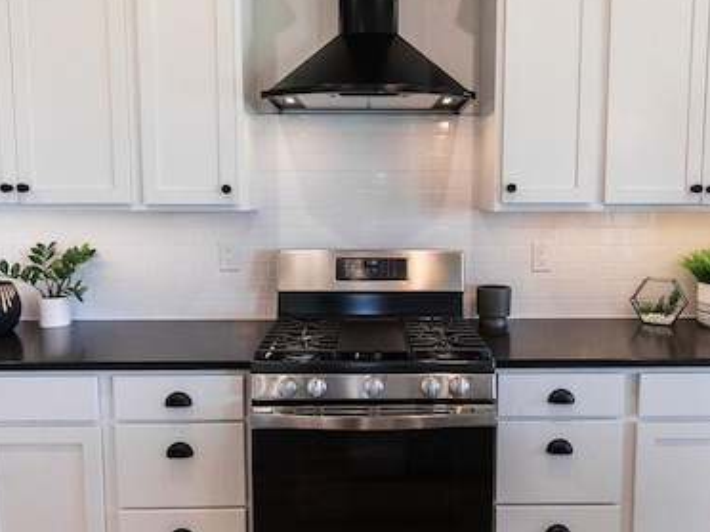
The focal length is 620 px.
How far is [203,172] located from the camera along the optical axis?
2.32 metres

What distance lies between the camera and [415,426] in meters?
1.96

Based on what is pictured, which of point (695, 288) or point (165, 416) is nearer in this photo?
point (165, 416)

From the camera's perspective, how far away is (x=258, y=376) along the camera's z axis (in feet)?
6.55

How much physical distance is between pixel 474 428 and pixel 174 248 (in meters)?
1.44

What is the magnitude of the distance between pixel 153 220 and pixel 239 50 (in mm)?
816

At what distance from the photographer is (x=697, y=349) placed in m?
2.03

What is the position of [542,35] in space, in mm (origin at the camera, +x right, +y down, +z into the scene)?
(677, -830, 2150)

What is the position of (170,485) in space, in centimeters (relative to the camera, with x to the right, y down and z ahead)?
(-59, 71, 213)

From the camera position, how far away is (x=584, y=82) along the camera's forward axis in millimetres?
2158

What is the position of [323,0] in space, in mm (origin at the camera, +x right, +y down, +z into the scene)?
(-122, -1074, 2502)

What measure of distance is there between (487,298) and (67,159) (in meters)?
1.64

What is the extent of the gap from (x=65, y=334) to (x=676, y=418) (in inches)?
87.0

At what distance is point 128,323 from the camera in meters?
2.66

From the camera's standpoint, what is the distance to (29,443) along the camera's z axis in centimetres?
215

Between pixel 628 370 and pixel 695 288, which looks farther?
pixel 695 288

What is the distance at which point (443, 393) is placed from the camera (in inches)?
76.9

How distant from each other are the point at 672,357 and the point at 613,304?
2.08 ft

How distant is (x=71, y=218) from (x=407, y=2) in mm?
1624

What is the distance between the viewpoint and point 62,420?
2128 mm
